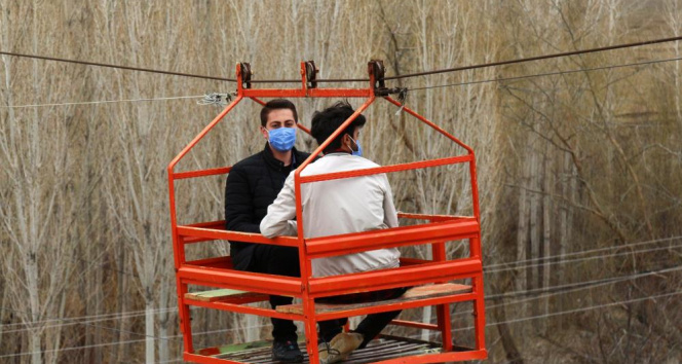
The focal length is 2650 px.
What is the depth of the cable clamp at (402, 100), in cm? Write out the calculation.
Opposite edges: (404, 87), (398, 115)
Physical size ~ 14.5 cm
Size in the image = sqrt((404 - 398)**2 + (115 - 87)**2) = 29 px
Distance = focal length * physical size / size in the image = 2650 * 14.5 / 29 = 1325.0 cm
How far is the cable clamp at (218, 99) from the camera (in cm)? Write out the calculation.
Opposite edges: (198, 99), (233, 99)
Physical size ~ 21.0 cm
Size in the image = 233 - 198 = 35 px
Distance = focal length * physical size / size in the image = 2650 * 21.0 / 35 = 1590.0 cm
